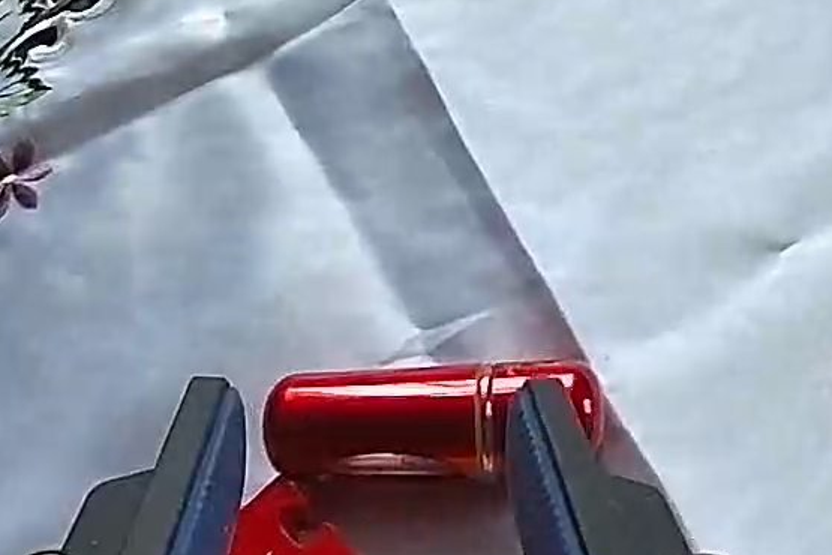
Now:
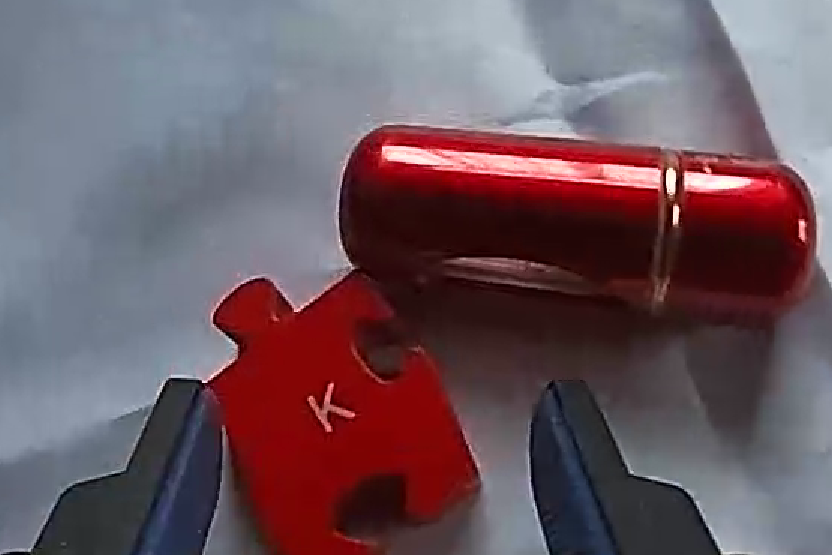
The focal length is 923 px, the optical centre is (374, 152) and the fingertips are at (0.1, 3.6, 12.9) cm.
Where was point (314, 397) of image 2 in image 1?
out of view
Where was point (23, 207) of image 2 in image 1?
[42, 459]
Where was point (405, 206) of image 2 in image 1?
[308, 426]
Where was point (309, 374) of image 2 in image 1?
[252, 547]
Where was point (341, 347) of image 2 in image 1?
[272, 527]
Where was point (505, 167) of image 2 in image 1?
[378, 391]
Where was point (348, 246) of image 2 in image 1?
[272, 460]
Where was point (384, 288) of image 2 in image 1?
[299, 486]
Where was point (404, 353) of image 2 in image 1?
[318, 529]
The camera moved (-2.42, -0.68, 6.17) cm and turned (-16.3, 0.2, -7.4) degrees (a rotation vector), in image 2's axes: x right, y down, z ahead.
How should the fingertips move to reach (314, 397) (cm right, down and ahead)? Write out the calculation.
Match in image 1: out of view, so can't triangulate
Depth by eye ≈ 13.2 cm
Right of the camera = (x − centre x) × depth / focal length = (314 − 374) × 13.2 / 923 = -0.9 cm
Down from the camera = (y − centre y) × depth / focal length = (397 − 152) × 13.2 / 923 = 3.5 cm
Offset = (right, down, depth) − fingertips = (-0.9, 3.5, 13.2) − (0.1, 3.6, 12.9) = (-1.0, -0.1, 0.3) cm
Is that point where the fingertips would close? yes
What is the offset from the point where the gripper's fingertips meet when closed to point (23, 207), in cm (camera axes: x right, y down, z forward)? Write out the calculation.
Match in image 1: (42, 459)
Lens distortion: too large to triangulate
Depth by eye ≈ 16.8 cm
Right of the camera ≈ -6.7 cm
Down from the camera ≈ 1.1 cm
Offset = (right, down, depth) − fingertips = (-6.7, 1.1, 16.8) − (0.1, 3.6, 12.9) = (-6.8, -2.5, 3.9) cm
Is that point where the fingertips would close? no
